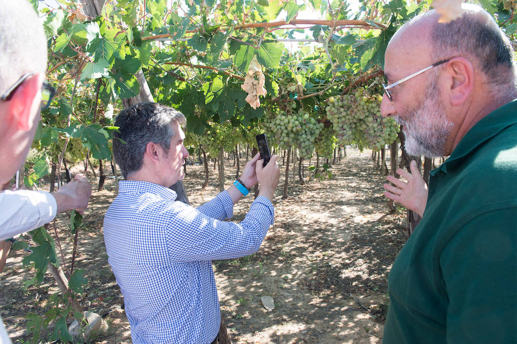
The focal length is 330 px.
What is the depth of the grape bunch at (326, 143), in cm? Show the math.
Edges: (330, 124), (321, 157)
True size ≈ 31.3 cm
Size in pixels = √((330 - 321)² + (157 - 124)²) = 34 px
Depth = focal length × true size / size in pixels = 330 × 31.3 / 34 = 303.8 cm
